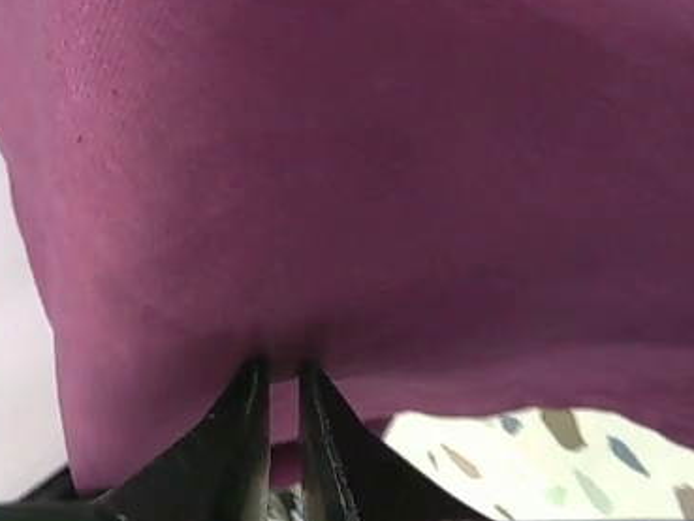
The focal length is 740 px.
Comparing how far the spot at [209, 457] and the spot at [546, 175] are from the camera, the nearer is the spot at [209, 457].
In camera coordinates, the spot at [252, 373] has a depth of 5.2 inches.
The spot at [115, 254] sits 4.9 inches from the camera.
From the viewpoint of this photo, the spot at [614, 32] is 4.5 inches away.
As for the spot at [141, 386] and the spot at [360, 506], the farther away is the spot at [141, 386].
